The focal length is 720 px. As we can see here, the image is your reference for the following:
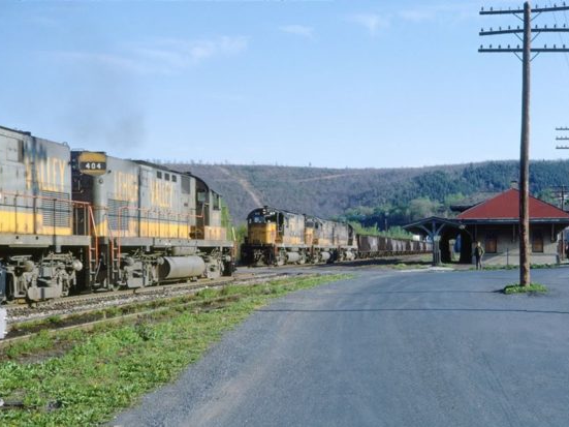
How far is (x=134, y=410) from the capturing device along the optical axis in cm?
727

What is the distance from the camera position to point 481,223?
49765 mm

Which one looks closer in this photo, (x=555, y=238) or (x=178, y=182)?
(x=178, y=182)

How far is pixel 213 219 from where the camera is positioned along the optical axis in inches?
1197

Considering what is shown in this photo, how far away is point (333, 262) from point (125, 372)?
5358 cm

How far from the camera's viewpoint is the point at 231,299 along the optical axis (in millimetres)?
20114

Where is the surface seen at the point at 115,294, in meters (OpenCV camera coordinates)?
(-5.16, 2.45, 21.94)

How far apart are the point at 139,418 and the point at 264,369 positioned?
2.77 m

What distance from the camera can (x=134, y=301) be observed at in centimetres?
1892

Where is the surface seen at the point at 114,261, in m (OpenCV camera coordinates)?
(-4.98, 1.39, 21.06)

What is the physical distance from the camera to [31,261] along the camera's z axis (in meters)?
17.2

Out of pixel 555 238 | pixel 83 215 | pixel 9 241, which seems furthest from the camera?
pixel 555 238

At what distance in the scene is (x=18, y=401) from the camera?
7.51 meters

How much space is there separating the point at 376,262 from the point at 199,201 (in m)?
29.1

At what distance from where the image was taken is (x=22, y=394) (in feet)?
25.9

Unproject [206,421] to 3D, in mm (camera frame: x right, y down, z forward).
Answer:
(-751, 1986, 6901)

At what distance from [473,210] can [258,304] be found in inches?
1467

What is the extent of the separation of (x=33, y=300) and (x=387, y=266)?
110 ft

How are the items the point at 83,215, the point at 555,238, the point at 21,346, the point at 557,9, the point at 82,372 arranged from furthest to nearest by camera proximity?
the point at 555,238 > the point at 557,9 > the point at 83,215 > the point at 21,346 > the point at 82,372

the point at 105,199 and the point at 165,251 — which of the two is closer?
the point at 105,199

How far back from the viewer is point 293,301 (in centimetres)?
1958

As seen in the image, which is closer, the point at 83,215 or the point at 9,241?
the point at 9,241

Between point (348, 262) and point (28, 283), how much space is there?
4325 cm
